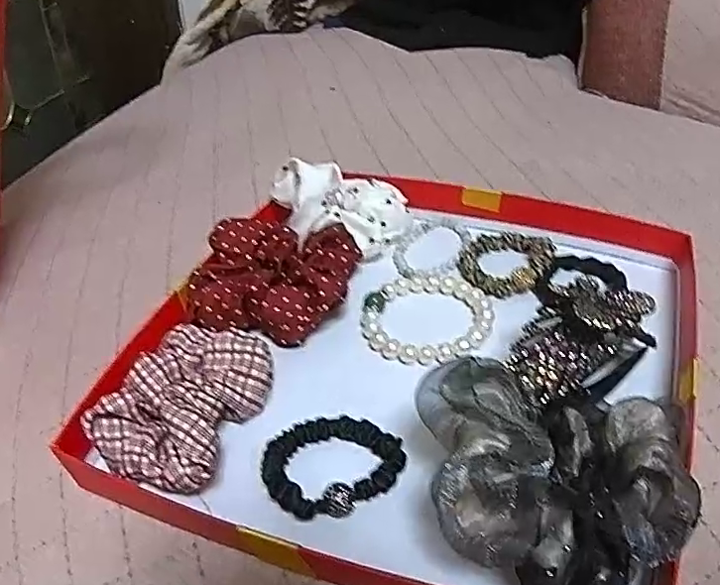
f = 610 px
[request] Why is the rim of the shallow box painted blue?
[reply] The rim of the box isn't blue; it is red with a few yellow-gold patches.
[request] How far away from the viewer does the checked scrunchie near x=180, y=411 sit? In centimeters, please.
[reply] 25.1 centimeters.
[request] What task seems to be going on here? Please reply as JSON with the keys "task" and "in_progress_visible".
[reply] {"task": "probably sorting or arranging hair accessories in a shallow box", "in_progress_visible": false}
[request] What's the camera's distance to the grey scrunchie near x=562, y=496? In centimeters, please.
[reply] 17.9 centimeters.
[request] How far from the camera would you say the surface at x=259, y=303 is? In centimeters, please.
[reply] 31.6 centimeters.
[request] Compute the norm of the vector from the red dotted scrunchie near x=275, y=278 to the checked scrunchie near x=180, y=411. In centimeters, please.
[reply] 10.0 centimeters.
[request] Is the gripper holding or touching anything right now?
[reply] No gripper can be seen in the photo, and nothing appears to be held or touched.
